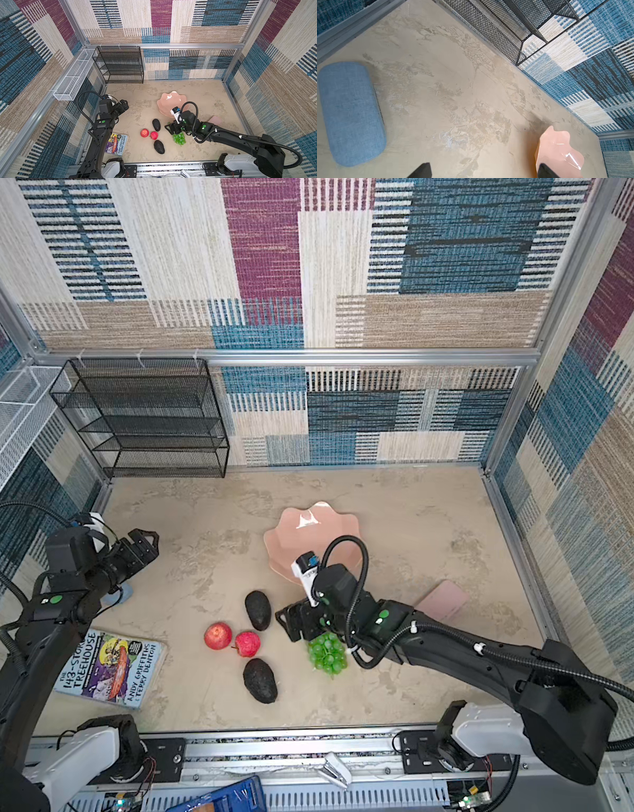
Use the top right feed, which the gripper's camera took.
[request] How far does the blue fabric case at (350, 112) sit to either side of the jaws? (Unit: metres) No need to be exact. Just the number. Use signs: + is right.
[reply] -0.20
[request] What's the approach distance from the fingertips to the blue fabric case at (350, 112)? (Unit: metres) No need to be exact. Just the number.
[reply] 0.10
